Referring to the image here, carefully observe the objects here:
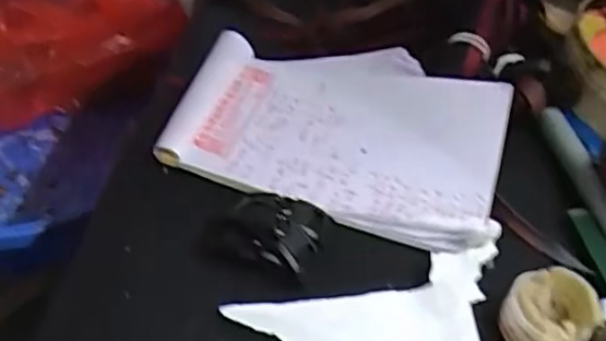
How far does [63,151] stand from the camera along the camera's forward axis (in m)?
0.766

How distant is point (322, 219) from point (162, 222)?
98mm

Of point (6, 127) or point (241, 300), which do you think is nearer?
point (241, 300)

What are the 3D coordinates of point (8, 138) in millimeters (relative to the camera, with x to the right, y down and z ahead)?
(-358, -37, 814)

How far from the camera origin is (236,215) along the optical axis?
37.8 centimetres

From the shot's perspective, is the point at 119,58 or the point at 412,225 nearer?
the point at 412,225

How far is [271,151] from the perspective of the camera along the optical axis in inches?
17.06

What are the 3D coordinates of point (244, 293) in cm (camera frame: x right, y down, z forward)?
(-3.2, 6.8, 35.2)

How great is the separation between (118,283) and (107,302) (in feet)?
0.043

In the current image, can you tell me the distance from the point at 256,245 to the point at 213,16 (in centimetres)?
31.0

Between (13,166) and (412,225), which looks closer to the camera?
(412,225)

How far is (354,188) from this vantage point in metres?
0.419

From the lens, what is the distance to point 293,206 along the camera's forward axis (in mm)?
395

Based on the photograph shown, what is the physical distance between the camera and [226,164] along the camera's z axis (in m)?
0.423

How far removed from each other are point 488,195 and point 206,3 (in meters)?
0.325

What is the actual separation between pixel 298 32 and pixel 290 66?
7.1 cm

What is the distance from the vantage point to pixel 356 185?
421 millimetres

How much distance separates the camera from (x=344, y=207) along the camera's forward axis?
40.6cm

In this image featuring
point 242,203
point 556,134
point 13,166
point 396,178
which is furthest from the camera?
point 13,166

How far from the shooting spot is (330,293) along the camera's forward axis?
1.171 ft

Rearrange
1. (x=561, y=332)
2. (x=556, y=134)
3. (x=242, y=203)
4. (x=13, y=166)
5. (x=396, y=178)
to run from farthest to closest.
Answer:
(x=13, y=166), (x=556, y=134), (x=396, y=178), (x=242, y=203), (x=561, y=332)

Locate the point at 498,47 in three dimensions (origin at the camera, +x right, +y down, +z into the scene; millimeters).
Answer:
(151, -94, 501)

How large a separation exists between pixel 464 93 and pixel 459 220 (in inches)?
3.91
